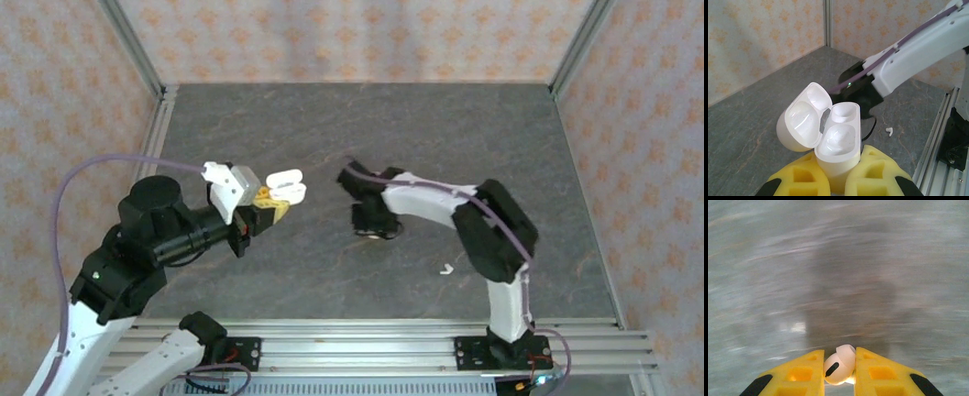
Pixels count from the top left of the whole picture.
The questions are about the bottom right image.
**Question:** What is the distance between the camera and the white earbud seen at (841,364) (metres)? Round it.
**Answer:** 0.08 m

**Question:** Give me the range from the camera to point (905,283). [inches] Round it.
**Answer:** 3 in

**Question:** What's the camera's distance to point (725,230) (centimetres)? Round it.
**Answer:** 8 cm

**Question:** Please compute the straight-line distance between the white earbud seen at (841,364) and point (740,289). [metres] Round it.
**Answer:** 0.07 m

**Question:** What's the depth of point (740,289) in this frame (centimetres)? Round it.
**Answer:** 9 cm

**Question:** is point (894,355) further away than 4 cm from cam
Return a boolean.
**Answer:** true

